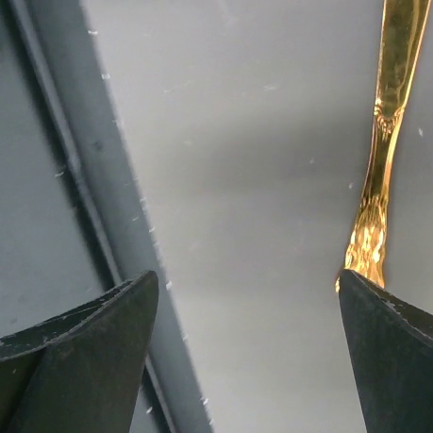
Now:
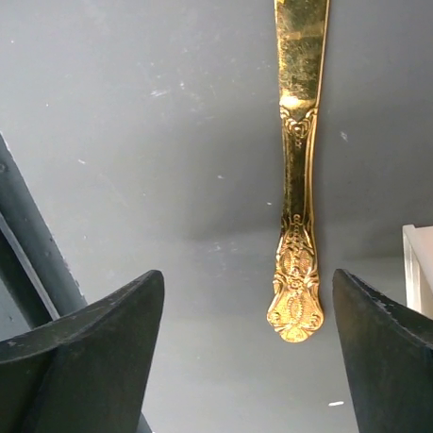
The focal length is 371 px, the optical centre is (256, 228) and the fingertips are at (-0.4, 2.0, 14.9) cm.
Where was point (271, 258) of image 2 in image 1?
[346, 234]
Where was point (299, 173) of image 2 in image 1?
[382, 160]
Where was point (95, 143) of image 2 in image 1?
[203, 127]
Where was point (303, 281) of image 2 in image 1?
[371, 254]
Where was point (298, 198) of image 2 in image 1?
[378, 182]
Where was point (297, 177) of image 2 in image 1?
[380, 164]
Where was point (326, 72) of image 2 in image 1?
[415, 77]
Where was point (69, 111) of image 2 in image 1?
[185, 98]
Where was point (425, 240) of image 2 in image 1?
out of view
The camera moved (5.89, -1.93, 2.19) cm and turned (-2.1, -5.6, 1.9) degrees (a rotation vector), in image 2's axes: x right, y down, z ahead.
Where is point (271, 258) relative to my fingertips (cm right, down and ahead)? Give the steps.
Match in image 1: (346, 234)
Lens distortion: small
Without the rotation = (346, 234) rotated by (2.1, 5.6, -1.9) degrees = (385, 217)
Parallax in x = 385 - 271 = 114 px
Pixels from centre = 385 - 256 = 129 px
Depth = (focal length × move right - pixels from centre × move ahead) / parallax = (371 × 5.89 - 129 × 2.19) / 114 = (2185.19 - 282.51) / 114 = 1902.68 / 114 = 16.7 cm
Right of the camera = (x - centre x) × depth / focal length = (271 - 256) × 16.7 / 371 = 0.7 cm
Down from the camera = (y - centre y) × depth / focal length = (258 - 228) × 16.7 / 371 = 1.4 cm
From the fingertips = (right, down, depth) - fingertips = (0.7, 1.4, 16.7) - (-0.4, 2.0, 14.9) = (1.1, -0.6, 1.8) cm
Between the fingers? no
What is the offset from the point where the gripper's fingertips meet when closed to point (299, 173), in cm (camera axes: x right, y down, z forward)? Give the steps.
Match in image 1: (382, 160)
Lens distortion: small
Without the rotation = (382, 160) rotated by (2.1, 5.6, -1.9) degrees = (422, 138)
Parallax in x = 422 - 299 = 123 px
Pixels from centre = 422 - 256 = 166 px
Depth = (focal length × move right - pixels from centre × move ahead) / parallax = (371 × 5.89 - 166 × 2.19) / 123 = (2185.19 - 363.54) / 123 = 1821.65 / 123 = 14.8 cm
Right of the camera = (x - centre x) × depth / focal length = (299 - 256) × 14.8 / 371 = 1.7 cm
Down from the camera = (y - centre y) × depth / focal length = (173 - 228) × 14.8 / 371 = -2.2 cm
From the fingertips = (right, down, depth) - fingertips = (1.7, -2.2, 14.8) - (-0.4, 2.0, 14.9) = (2.1, -4.2, -0.1) cm
Between the fingers? no
